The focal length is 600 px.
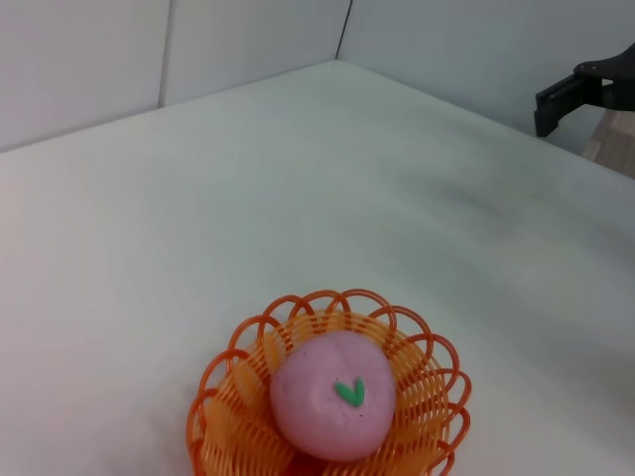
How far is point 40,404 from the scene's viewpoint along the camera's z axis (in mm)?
297

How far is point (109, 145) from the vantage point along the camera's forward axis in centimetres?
52.5

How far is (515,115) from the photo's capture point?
82.5cm

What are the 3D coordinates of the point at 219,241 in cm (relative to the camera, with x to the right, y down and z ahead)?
(-6.7, 0.1, 44.5)

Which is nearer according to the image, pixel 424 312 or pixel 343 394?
pixel 343 394

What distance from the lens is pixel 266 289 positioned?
41.1 centimetres

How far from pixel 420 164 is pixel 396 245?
0.183 meters

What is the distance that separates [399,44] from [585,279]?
0.471 meters

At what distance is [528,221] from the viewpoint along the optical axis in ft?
1.951

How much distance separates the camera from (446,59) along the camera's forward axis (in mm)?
838

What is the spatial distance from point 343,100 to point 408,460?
0.542 metres

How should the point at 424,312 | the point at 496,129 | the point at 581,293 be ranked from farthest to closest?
the point at 496,129
the point at 581,293
the point at 424,312

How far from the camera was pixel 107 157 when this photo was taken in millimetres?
506

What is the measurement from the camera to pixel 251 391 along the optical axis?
0.310 metres

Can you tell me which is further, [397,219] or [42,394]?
[397,219]

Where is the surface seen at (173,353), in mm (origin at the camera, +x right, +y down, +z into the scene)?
(-78, 64, 344)

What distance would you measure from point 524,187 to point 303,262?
1.079ft

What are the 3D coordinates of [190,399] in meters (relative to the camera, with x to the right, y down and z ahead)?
(-0.063, 0.084, 0.320)

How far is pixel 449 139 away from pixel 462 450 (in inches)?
18.62

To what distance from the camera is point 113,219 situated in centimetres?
43.6

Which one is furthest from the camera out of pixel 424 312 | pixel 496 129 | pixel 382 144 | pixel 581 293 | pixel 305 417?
pixel 496 129

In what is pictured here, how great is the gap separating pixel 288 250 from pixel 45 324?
0.589ft

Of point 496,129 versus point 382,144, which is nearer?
point 382,144
